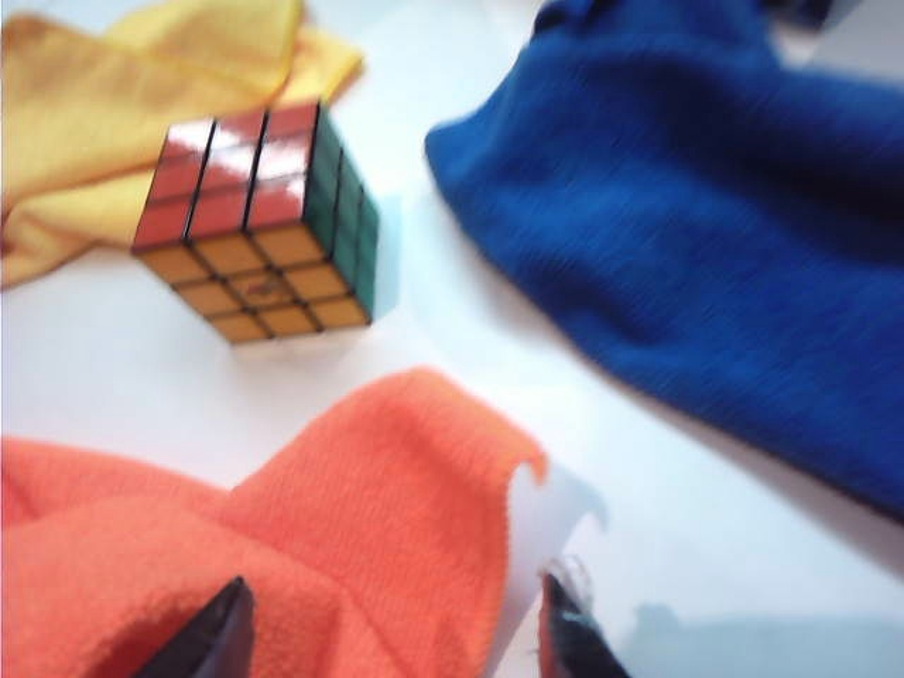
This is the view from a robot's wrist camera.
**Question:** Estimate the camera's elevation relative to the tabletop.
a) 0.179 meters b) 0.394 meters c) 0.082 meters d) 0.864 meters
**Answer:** a

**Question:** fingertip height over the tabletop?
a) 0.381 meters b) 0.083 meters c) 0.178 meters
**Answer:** b

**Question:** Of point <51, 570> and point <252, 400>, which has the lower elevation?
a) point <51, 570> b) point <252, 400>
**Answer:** b

